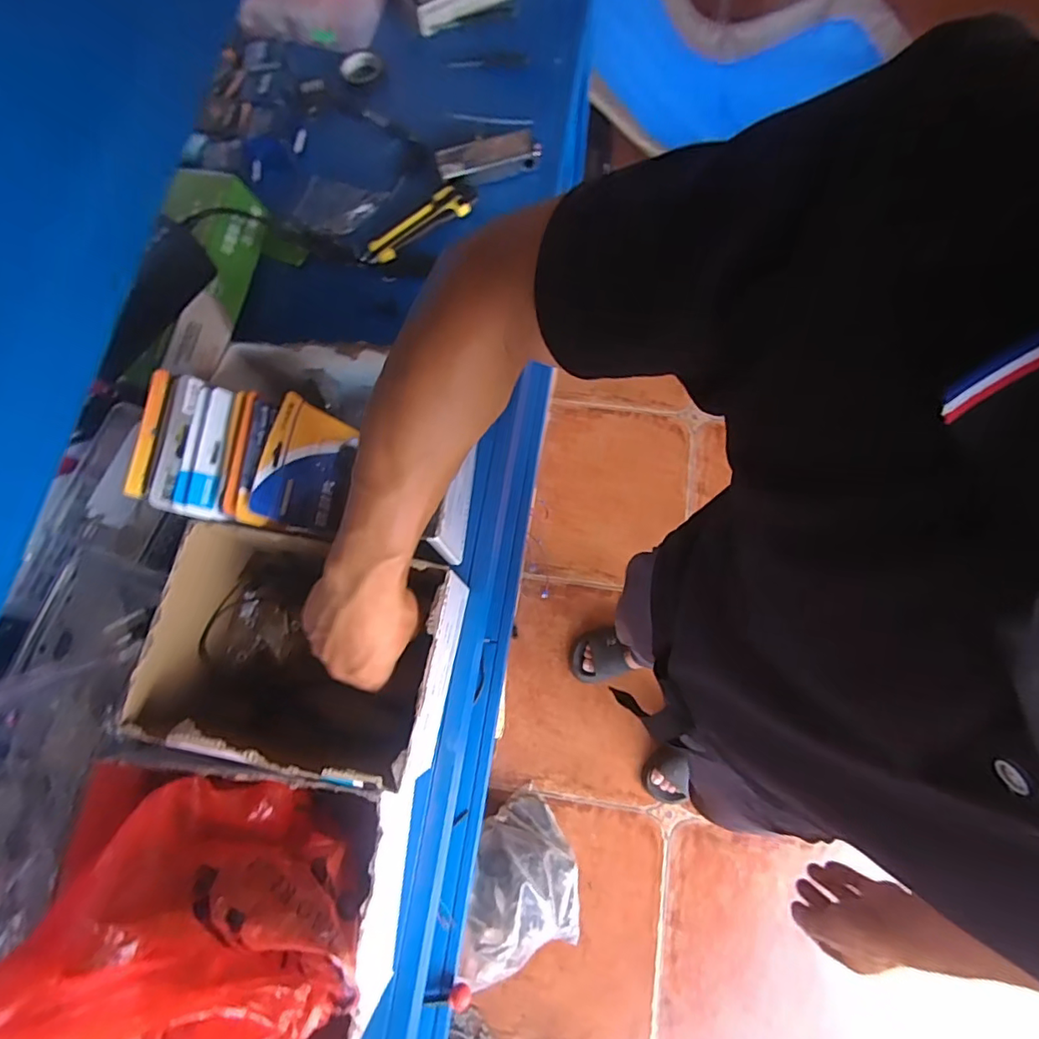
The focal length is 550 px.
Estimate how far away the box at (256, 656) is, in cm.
46.5
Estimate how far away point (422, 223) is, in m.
0.624
